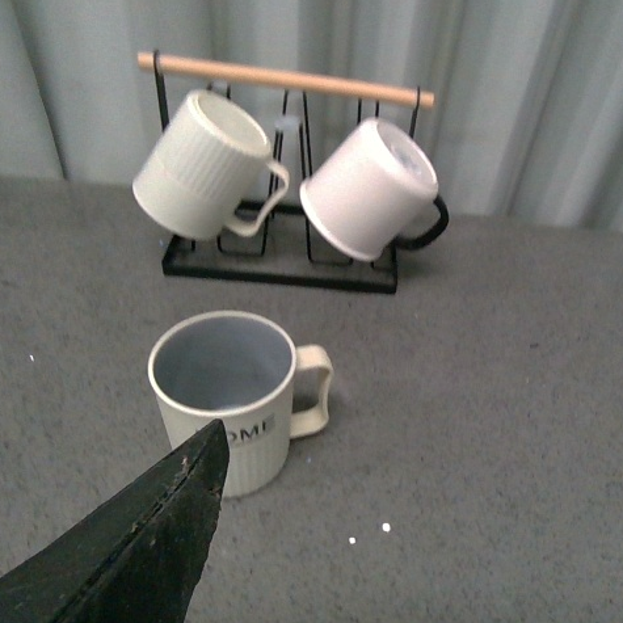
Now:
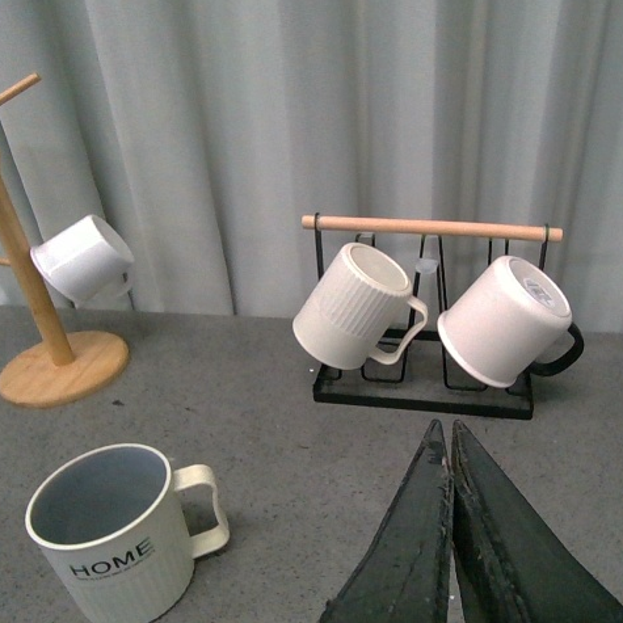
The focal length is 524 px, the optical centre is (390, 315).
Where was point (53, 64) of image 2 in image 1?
out of view
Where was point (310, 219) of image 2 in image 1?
[148, 58]
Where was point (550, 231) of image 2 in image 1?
[421, 95]
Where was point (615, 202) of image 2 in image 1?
[490, 76]
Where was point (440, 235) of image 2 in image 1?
[304, 92]
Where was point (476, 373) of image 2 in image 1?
[341, 244]
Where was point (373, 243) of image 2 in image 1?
[227, 95]
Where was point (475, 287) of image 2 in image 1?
[340, 151]
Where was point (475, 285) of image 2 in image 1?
[340, 148]
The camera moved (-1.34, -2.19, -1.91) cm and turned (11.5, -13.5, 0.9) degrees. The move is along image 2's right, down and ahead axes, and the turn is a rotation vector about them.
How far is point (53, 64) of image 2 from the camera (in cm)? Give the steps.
Same point in image 1: out of view, so can't triangulate
Depth: about 55.2 cm
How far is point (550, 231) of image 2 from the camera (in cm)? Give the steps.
Same point in image 1: (421, 95)
Lens distortion: small
With the camera's turn undone = (421, 95) rotated by (-11.5, 13.5, -0.9) degrees = (541, 203)
Disparity in y = 203 - 231 = -28 px
Pixels from centre = 203 - 315 = -112 px
Depth = (focal length * move down - pixels from centre * move ahead) / disparity = (524 * (-2.19) - (-112) * (-1.91)) / (-28) = (-1147.56 - 213.92) / (-28) = -1361.48 / (-28) = 48.6 cm
